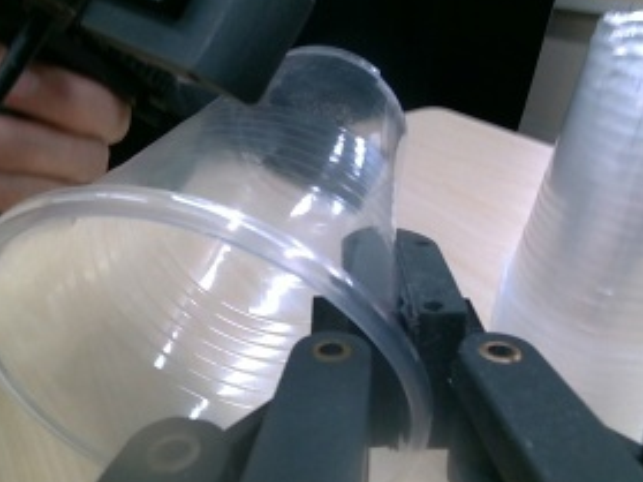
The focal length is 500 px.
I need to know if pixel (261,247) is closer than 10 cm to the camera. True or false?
true
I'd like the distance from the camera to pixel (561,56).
163.6 cm
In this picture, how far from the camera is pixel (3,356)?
10.9 cm
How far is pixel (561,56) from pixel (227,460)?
189.0 cm
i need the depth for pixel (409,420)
8.2 cm
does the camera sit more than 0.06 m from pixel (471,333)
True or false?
true
